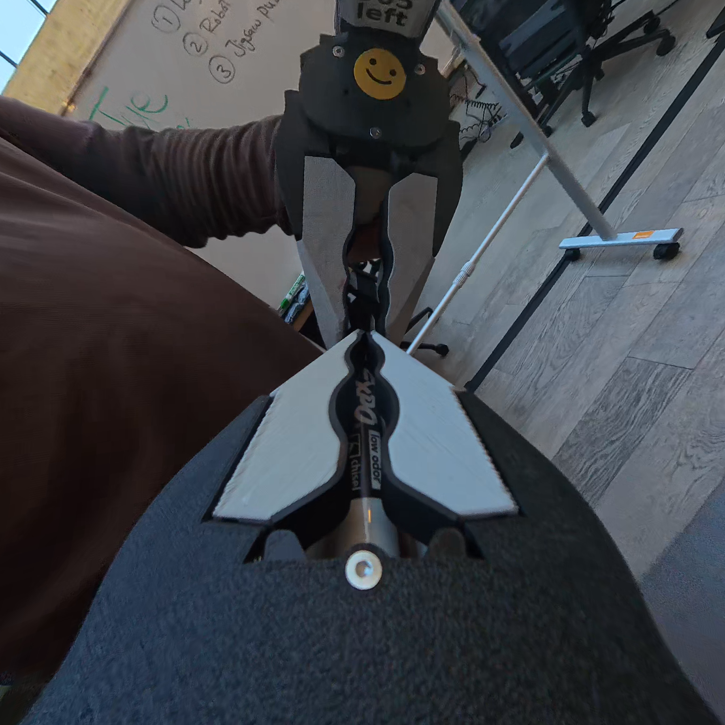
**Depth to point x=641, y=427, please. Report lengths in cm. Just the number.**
83.7

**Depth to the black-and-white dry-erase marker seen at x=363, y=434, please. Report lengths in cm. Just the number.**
10.9

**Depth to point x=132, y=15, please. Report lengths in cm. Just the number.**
69.2

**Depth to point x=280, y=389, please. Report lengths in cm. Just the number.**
9.8

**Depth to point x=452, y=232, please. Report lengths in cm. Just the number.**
256.8

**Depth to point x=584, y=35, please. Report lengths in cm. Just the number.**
156.7

